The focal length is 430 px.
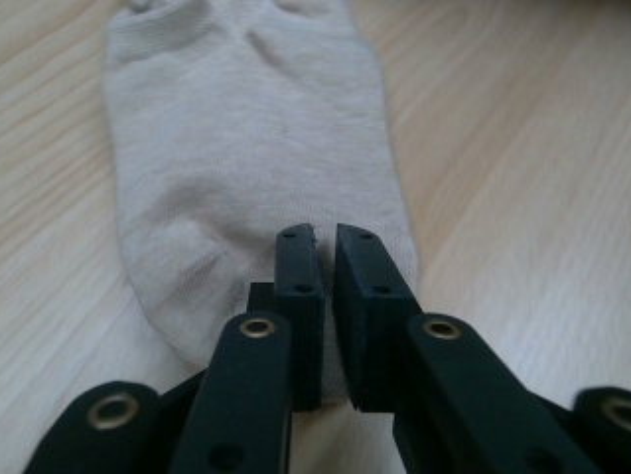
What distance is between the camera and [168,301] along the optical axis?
92mm

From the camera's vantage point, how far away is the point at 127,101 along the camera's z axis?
12.4 centimetres

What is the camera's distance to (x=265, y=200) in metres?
0.102

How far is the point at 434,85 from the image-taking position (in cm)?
15.6

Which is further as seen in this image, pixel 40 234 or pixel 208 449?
pixel 40 234

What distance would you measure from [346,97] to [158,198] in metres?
0.064

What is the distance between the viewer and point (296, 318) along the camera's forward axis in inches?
2.85

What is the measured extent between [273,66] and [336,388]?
9.9 cm

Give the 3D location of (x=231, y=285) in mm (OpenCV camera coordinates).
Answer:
(-19, 11, 94)

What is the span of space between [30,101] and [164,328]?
103 mm

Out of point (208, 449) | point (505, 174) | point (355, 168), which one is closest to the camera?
point (208, 449)

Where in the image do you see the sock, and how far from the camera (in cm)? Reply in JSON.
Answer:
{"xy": [249, 129], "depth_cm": 11.7}

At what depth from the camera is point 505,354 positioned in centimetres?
11.4

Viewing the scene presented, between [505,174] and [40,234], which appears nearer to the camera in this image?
[40,234]

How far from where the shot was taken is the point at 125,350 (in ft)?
0.342

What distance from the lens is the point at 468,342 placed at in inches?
2.62

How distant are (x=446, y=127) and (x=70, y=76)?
0.132 metres

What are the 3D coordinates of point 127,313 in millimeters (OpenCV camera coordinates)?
(-48, 20, 106)
